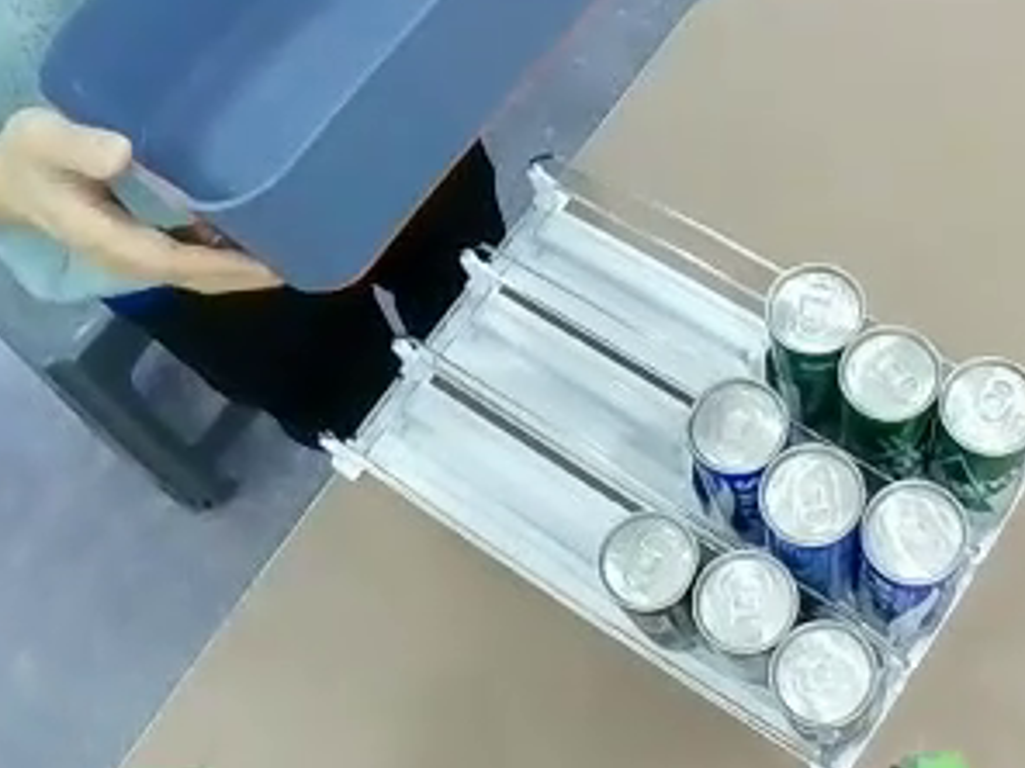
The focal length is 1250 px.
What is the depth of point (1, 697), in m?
1.799
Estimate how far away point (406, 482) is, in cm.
79.2
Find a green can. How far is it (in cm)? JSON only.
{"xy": [988, 399], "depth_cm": 58.7}
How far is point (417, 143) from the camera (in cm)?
55.6
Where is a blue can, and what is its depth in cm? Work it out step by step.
Position in the image: (812, 486)
Opposite edges: (763, 524), (860, 524)
Apparent size = 860 - 763 = 97 px
Real size: about 4.7 cm
Depth = focal length * real size / apparent size = 1250 * 4.7 / 97 = 60.6 cm
